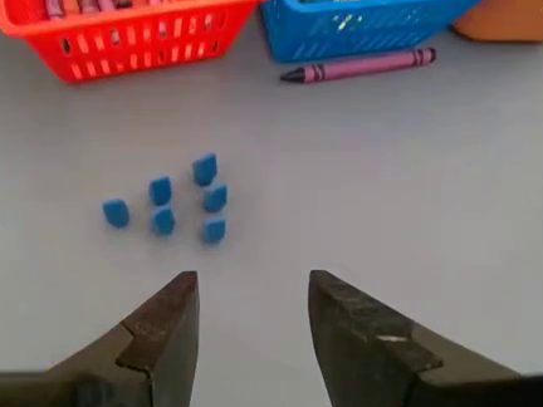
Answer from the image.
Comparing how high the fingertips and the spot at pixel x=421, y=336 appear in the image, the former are higher.
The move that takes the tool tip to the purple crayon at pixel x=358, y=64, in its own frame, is 65 millimeters to the right, 60 millimeters up and 144 millimeters forward.
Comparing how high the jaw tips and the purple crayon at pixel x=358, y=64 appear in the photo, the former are lower.
